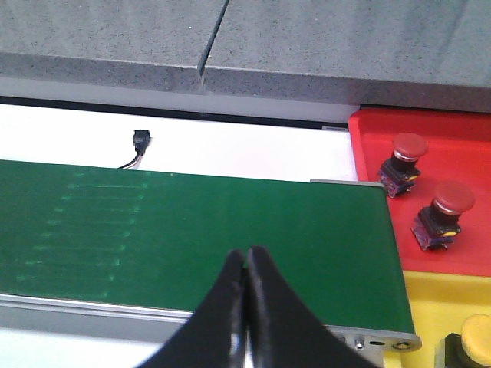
Input: If the camera panned right, would the red-domed button seen at (410, 145)'s distance from the centre of the view grow?
Output: No.
Input: Suppose you skip the yellow button seen at (476, 327) except when it is farther from the camera than the red-domed button seen at (410, 145). Do you skip the yellow button seen at (476, 327)?
Output: Yes.
Input: If this photo were converted to a disparity image with closer points shown lighter, which would be lighter, the yellow button seen at (476, 327) or the red-domed button seen at (410, 145)?
Output: The yellow button.
